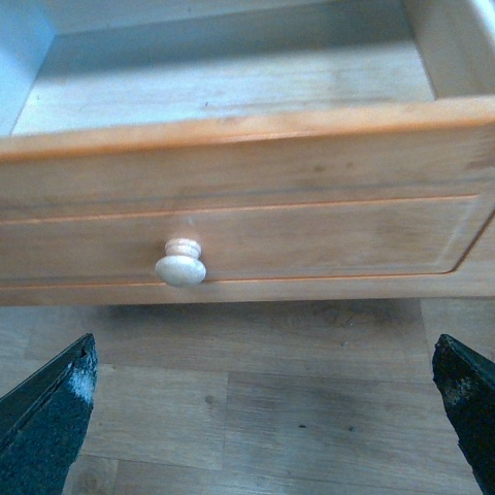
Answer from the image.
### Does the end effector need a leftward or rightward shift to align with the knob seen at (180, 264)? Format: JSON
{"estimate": "left"}

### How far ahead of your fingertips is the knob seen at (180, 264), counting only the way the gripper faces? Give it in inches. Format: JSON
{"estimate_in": 3.5}

